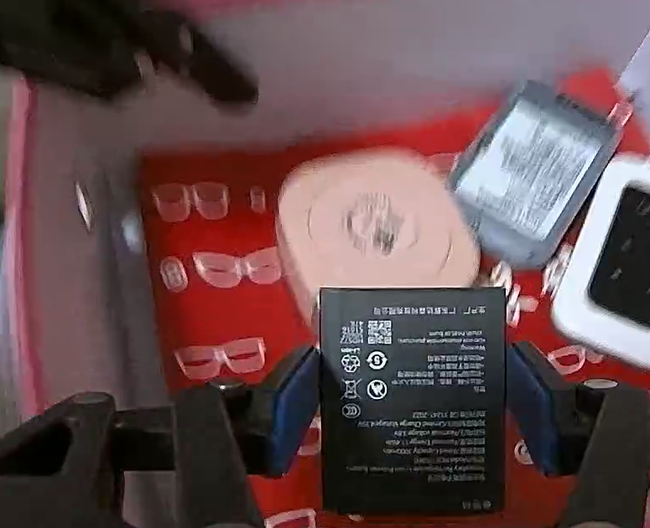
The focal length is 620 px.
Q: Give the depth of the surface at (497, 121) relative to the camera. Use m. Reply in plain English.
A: From the viewpoint of this photo, the surface at (497, 121) is 0.293 meters away.
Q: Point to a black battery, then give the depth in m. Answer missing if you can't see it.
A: (411, 375), 0.133 meters
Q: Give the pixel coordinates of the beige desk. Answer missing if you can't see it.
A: missing
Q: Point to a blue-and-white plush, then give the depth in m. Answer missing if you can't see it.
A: missing
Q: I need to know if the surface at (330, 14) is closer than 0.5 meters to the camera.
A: yes
